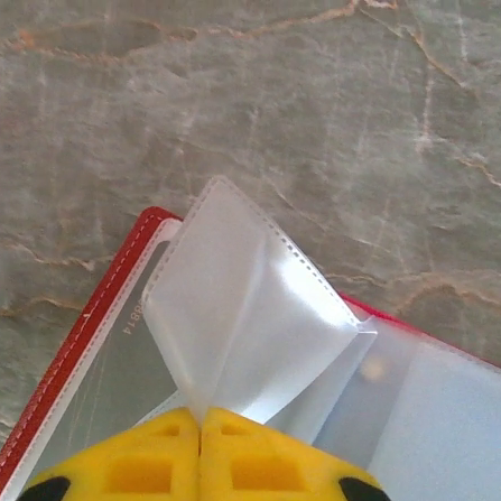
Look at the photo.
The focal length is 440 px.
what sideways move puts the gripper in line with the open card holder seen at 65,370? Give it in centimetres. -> Left 4.2 cm.
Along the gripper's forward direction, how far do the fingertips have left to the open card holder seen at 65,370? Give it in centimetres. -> ~3.7 cm.
